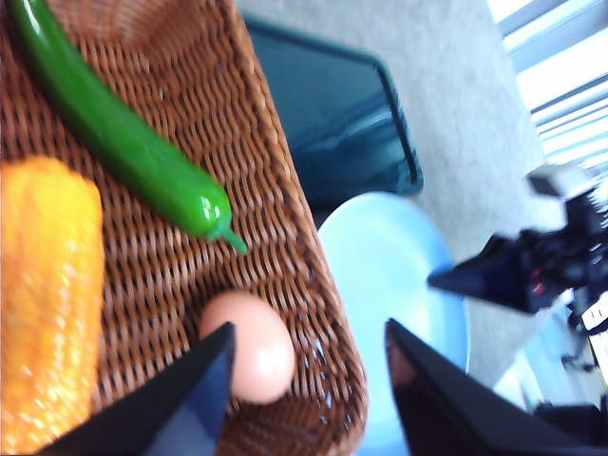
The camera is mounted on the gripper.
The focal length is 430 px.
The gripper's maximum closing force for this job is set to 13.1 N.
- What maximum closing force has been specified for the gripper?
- 13.1 N
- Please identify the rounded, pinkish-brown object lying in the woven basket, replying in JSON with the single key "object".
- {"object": "egg"}
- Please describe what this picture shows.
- The picture shows a brown woven basket holding a long green pepper, a yellow-orange item resembling corn and an egg, with a light-blue plate and a dark tray beside it on a grey surface and dark gripper parts in view.
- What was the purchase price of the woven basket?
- The price of the basket cannot be determined from the photo.
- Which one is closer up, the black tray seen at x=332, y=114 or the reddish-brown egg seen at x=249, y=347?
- The reddish-brown egg
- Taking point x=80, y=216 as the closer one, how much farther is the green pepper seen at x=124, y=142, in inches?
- 1.9 inches
